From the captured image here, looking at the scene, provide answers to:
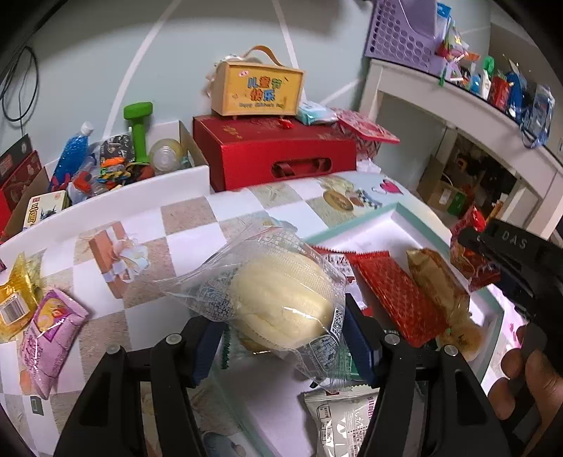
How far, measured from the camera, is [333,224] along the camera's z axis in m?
0.271

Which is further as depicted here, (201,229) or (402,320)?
(201,229)

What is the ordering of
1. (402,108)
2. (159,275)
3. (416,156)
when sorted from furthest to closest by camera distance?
(416,156), (402,108), (159,275)

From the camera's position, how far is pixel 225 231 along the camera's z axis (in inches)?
9.14

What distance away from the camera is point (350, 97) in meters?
0.630

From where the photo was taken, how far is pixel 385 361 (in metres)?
0.065

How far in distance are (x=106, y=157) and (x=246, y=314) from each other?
0.476 m

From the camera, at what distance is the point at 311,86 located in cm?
54.6

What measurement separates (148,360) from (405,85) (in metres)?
0.772

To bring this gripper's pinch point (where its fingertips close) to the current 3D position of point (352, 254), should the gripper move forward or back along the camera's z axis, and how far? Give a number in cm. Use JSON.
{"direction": "forward", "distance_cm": 7.8}

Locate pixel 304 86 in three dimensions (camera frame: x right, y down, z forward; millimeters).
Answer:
(76, -480, 537)

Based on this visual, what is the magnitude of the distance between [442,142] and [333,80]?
1316 mm

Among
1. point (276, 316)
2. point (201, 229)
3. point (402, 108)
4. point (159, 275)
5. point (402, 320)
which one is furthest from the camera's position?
point (402, 108)

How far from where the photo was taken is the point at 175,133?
1.466ft

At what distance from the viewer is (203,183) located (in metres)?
0.275

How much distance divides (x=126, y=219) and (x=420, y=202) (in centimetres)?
48.7

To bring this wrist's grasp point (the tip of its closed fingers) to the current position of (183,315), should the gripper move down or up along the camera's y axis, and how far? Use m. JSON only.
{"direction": "down", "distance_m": 0.028}

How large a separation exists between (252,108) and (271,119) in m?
0.057

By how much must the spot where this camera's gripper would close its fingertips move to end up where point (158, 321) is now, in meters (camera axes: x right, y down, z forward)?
(-0.104, 0.033, 0.024)

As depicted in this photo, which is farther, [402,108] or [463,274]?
[402,108]

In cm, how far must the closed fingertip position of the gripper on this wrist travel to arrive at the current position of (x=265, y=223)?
13.5

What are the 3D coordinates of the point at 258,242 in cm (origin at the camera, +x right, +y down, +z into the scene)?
(-1.1, 0.0, 11.2)

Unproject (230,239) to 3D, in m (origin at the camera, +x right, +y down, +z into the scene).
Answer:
(-0.053, -0.002, 0.226)

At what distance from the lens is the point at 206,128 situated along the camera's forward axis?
371 millimetres

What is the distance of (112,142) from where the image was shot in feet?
1.081

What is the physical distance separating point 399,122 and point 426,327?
1.115 m
